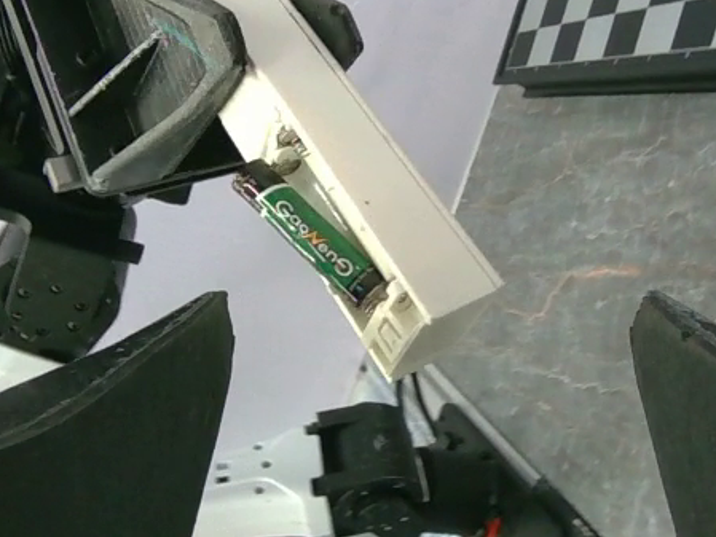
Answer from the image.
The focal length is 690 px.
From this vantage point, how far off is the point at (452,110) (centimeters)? 78.1 cm
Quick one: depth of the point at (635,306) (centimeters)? 45.4 cm
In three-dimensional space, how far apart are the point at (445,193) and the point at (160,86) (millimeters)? 595 mm
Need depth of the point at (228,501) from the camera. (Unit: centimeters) 47.4 cm
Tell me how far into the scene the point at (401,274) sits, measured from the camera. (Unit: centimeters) 13.7 cm
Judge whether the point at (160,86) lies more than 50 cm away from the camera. no
